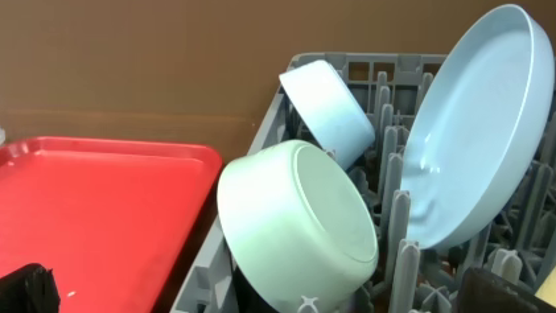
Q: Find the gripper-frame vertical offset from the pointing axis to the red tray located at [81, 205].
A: Down by 0.188 metres.
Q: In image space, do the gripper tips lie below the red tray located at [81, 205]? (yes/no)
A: Yes.
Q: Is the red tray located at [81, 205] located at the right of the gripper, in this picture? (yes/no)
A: No.
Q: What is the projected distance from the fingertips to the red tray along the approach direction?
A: ~0.303 metres.
